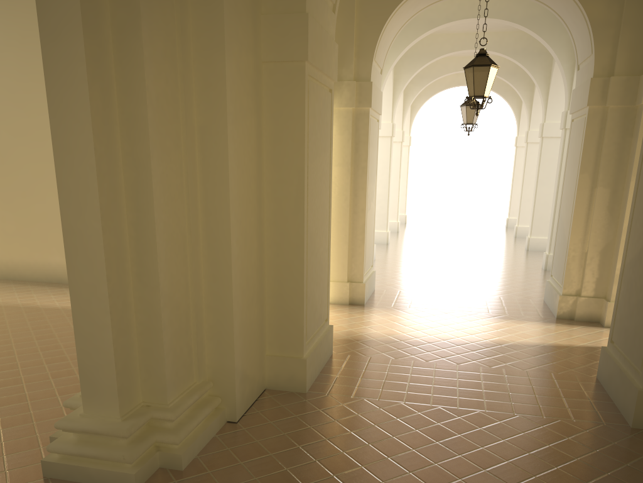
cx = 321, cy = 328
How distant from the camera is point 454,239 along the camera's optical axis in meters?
20.7

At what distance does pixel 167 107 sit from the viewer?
14.8ft

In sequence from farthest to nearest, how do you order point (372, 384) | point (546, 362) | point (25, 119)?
point (25, 119) > point (546, 362) > point (372, 384)

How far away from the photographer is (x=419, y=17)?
45.3 ft

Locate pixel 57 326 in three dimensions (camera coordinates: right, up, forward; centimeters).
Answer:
(-432, 5, 899)

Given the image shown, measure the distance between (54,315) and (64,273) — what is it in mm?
2830

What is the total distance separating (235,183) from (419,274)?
9287 mm

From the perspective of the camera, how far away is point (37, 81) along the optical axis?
11014 mm

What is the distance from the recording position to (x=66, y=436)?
4735mm

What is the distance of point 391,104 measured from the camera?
59.0 ft

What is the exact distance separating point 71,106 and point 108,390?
7.25 ft

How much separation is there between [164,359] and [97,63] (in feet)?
7.69

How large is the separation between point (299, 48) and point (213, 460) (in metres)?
4.08

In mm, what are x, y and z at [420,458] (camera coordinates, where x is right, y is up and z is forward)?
(909, -1188, 5056)

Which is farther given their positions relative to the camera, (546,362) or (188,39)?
(546,362)

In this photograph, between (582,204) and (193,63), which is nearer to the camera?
(193,63)

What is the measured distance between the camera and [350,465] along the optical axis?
16.1 feet

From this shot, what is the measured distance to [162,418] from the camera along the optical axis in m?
4.82

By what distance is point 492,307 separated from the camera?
34.9 ft

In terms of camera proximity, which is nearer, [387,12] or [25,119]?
[387,12]

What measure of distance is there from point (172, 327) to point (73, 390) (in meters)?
2.33

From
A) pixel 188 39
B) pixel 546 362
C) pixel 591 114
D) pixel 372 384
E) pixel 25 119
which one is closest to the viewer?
pixel 188 39

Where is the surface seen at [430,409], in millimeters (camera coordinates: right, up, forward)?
(1209, -884, 6104)
